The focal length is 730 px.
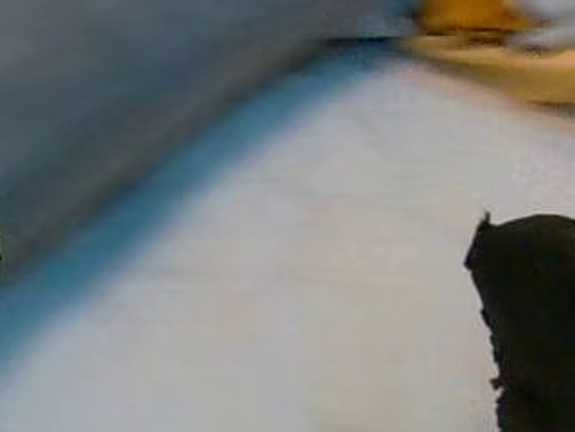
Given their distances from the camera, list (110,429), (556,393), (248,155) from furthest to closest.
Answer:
1. (248,155)
2. (110,429)
3. (556,393)

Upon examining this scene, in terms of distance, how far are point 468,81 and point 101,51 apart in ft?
0.768

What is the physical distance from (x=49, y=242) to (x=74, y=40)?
0.110 metres

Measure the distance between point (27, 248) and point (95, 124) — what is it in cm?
7.4

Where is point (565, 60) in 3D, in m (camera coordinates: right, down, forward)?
(0.138, -0.079, 0.389)

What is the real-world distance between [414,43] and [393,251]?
14.5 centimetres

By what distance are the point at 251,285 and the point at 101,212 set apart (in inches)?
3.18

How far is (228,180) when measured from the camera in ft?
1.196

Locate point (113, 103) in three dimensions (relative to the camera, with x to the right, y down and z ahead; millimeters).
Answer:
(-66, -42, 266)

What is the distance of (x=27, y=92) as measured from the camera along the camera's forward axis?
0.773ft

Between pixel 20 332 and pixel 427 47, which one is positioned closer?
pixel 20 332

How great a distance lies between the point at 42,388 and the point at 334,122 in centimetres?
20.4

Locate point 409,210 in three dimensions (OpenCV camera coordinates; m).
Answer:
(0.055, -0.003, 0.354)

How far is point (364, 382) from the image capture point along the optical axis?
29.9 cm

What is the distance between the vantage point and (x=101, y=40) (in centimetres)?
25.4

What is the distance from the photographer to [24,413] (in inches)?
10.98

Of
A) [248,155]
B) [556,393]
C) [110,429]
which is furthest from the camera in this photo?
[248,155]

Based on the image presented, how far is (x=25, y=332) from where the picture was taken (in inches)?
11.81

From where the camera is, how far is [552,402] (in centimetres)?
8.9

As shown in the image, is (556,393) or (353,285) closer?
(556,393)

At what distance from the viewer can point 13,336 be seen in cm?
29.8

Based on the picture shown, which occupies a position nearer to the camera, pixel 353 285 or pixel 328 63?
pixel 353 285

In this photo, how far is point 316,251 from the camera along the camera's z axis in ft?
1.101
